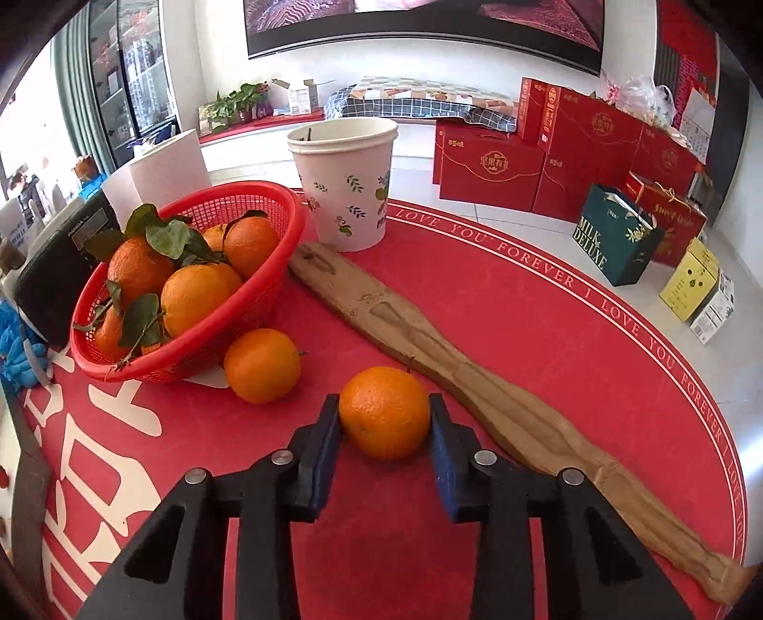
1. If this shot were displayed unmirrored, unlike a selfie preview, is the long wooden back scratcher on the right or left of the orange at pixel (382, 403)?
right
2. Would the orange at pixel (382, 403) have a smaller row number than the white cup in an image array where row 0 is the top?
no
3. If you crop this photo a little at a time from the bottom edge, which of the white cup or the orange at pixel (382, 403) gets cut off first?
the orange
4. Suppose a pointer is wrongly resting on the long wooden back scratcher instead of the orange at pixel (382, 403). To fix it, should it slide left or right in the picture?
left
